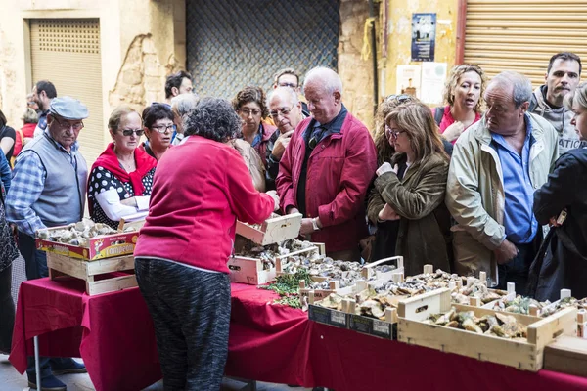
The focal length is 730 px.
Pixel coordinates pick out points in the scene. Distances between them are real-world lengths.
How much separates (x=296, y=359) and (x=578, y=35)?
444 cm

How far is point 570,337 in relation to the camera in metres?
3.07

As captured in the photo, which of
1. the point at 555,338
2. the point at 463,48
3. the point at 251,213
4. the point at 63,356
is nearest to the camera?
the point at 555,338

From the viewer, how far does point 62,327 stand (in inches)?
173

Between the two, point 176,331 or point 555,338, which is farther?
point 176,331

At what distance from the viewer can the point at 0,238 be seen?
4938mm

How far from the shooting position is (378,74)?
25.8ft

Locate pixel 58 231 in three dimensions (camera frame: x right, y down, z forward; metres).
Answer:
(-1.49, 0.23, 4.63)

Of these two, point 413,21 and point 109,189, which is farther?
point 413,21

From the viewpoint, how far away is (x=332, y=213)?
4793 millimetres

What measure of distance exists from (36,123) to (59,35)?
3.21 metres

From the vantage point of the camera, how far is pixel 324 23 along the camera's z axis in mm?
8578

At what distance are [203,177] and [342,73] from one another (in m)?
4.71

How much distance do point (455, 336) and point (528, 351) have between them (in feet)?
1.05

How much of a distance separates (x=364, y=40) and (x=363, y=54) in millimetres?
146

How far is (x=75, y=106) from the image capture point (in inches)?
194

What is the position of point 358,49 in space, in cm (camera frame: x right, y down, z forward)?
(72, -161, 804)

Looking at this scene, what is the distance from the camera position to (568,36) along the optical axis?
21.9 feet

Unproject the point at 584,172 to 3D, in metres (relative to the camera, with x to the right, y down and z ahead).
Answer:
(1.51, -0.12, 3.80)

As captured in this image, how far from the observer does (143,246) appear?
151 inches

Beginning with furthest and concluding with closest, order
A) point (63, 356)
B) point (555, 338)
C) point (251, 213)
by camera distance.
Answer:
point (63, 356) → point (251, 213) → point (555, 338)

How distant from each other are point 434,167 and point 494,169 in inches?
13.9

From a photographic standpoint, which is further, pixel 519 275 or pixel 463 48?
pixel 463 48
